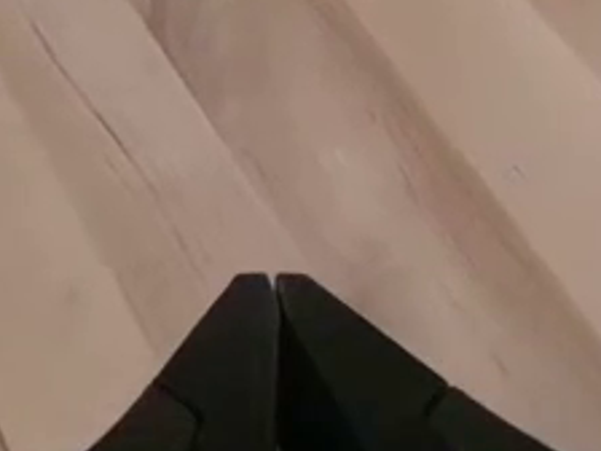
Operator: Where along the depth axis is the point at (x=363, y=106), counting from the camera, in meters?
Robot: Roughly 0.242m.
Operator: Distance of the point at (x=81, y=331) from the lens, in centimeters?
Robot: Roughly 23.4cm.
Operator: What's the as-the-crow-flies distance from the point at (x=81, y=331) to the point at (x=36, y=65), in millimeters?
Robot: Roughly 85mm.
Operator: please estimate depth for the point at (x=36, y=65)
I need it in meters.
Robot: Roughly 0.259m.
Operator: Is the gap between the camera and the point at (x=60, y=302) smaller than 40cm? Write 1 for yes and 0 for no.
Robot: 1
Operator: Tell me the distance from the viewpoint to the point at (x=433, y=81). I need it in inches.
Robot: Roughly 9.5in.
